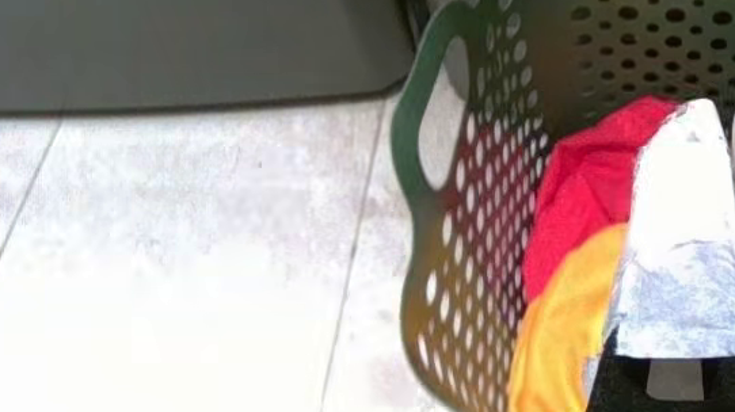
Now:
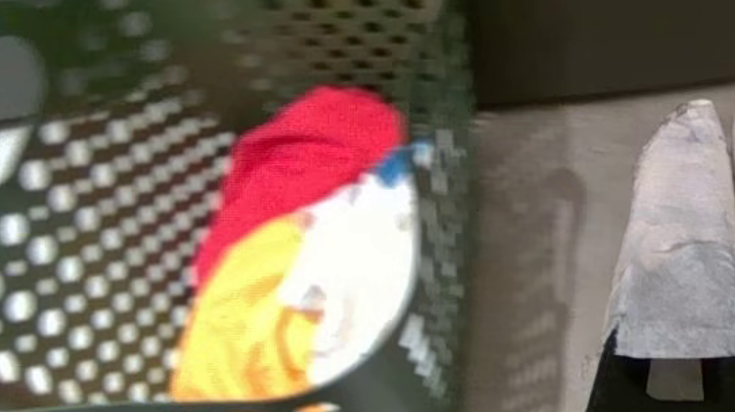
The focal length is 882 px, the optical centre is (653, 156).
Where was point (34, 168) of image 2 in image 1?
[460, 168]
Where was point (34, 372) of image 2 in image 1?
[449, 371]
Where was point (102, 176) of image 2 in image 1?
[488, 177]
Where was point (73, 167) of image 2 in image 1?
[476, 167]
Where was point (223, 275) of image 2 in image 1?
[562, 281]
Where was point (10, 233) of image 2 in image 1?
[446, 233]
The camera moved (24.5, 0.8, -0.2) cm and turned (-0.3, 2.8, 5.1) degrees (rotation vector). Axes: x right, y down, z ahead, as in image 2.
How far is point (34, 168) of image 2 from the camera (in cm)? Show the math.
In image 1: (460, 168)
Lens distortion: small
Corrected for the turn = (460, 168) rotated by (0.3, -2.8, -5.1) degrees = (416, 183)
Parallax in x = 416 − 34 = 382 px
Pixels from centre = 416 − 653 = -237 px
Depth = (focal length × move right − pixels from centre × move ahead) / parallax = (882 × 24.5 − (-237) × (-0.2)) / 382 = (21609 − 47.4) / 382 = 21561.6 / 382 = 56.4 cm
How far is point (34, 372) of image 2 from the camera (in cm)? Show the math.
In image 1: (449, 371)
Lens distortion: small
Corrected for the turn = (449, 371) rotated by (0.3, -2.8, -5.1) degrees = (423, 388)
Parallax in x = 423 − 34 = 389 px
Pixels from centre = 423 − 653 = -230 px
Depth = (focal length × move right − pixels from centre × move ahead) / parallax = (882 × 24.5 − (-230) × (-0.2)) / 389 = (21609 − 46) / 389 = 21563 / 389 = 55.4 cm
